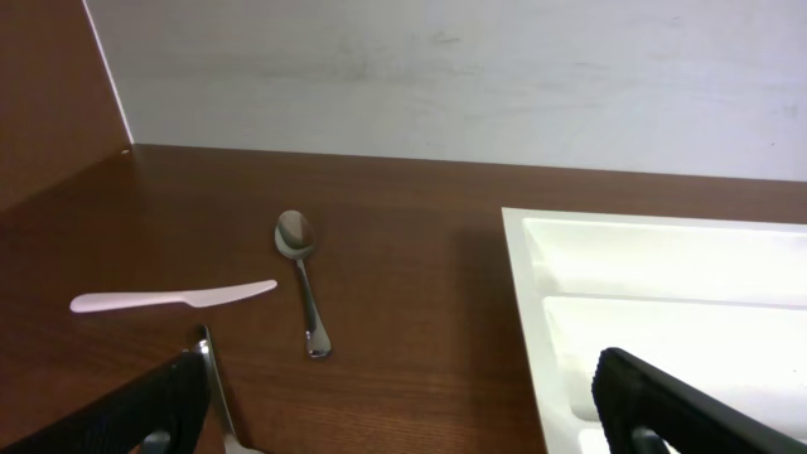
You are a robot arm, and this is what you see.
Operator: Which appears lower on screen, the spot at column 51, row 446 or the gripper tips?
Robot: the spot at column 51, row 446
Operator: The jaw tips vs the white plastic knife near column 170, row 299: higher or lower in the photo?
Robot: lower
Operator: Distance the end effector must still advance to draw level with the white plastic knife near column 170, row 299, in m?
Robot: 0.226 m
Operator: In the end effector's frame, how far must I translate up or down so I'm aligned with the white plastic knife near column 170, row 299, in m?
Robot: 0.145 m down
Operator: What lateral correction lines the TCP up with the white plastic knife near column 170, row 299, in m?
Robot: 0.209 m left
